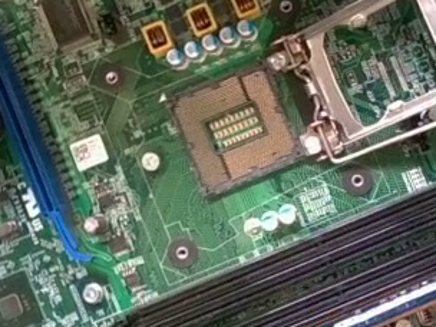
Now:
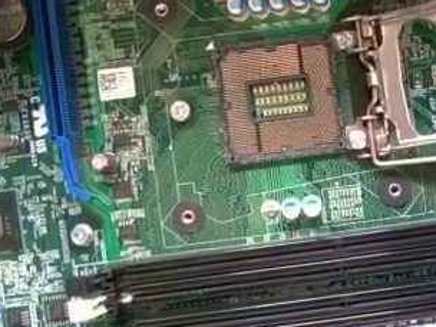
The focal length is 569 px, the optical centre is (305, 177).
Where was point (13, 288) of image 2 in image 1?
out of view
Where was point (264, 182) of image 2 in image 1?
[241, 204]
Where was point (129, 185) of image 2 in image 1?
[123, 238]
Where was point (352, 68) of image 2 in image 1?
[291, 84]
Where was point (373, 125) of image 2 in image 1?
[323, 129]
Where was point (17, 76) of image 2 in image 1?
[1, 169]
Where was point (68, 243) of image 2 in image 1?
[82, 303]
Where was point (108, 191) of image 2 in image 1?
[106, 248]
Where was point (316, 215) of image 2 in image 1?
[293, 221]
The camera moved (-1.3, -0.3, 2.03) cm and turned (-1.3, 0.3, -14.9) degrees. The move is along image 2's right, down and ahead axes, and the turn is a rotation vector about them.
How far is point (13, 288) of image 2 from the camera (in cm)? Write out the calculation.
In image 1: out of view, so can't triangulate
Depth by eye ~ 20.5 cm
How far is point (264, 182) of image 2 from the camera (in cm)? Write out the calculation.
In image 1: (241, 204)
Lens distortion: small
Without the rotation = (241, 204) rotated by (1.3, -0.3, 14.9) degrees = (235, 173)
Shift in x = 235 - 264 = -29 px
Pixels from centre = 235 - 305 = -70 px
Depth = (focal length * move right - pixels from centre * move ahead) / shift = (569 * (-1.3) - (-70) * 2.03) / (-29) = (-739.7 - (-142.1)) / (-29) = -597.6 / (-29) = 20.6 cm
